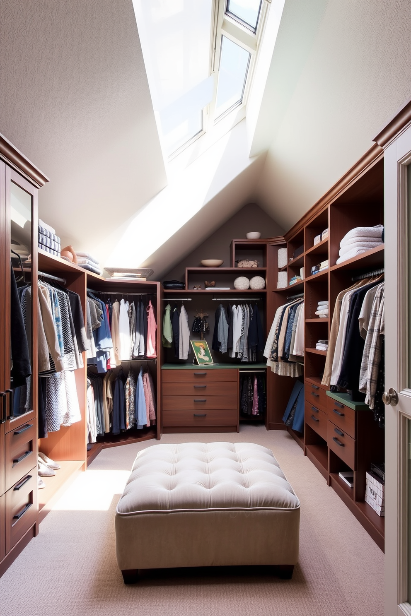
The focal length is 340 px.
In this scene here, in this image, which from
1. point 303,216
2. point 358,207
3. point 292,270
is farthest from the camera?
point 292,270

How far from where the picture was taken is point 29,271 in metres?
1.97

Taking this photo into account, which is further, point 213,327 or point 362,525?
point 213,327

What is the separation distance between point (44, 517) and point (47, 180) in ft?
7.02

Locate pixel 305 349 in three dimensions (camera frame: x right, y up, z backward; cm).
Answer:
(97, -40, -335)

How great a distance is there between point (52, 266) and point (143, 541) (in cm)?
190

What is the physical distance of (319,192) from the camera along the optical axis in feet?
9.91

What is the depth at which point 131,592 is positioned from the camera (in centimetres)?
162

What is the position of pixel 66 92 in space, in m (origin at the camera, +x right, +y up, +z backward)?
(-0.70, 1.08, -1.73)

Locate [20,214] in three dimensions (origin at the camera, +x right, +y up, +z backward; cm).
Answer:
(-101, 51, -188)

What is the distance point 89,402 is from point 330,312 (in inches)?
89.5

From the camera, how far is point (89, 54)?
5.38ft

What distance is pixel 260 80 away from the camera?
260 cm

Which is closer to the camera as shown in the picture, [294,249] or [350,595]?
[350,595]

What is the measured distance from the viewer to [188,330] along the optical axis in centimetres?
431

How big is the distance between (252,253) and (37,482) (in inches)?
141

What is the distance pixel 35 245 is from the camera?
6.61ft

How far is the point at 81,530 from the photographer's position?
2125mm

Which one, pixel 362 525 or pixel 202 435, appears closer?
pixel 362 525

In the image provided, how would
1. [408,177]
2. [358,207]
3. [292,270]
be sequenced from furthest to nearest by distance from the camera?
[292,270] > [358,207] > [408,177]

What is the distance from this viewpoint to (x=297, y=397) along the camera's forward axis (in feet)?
12.5

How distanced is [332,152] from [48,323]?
2.33m

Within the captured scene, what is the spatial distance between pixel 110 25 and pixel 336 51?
1233mm
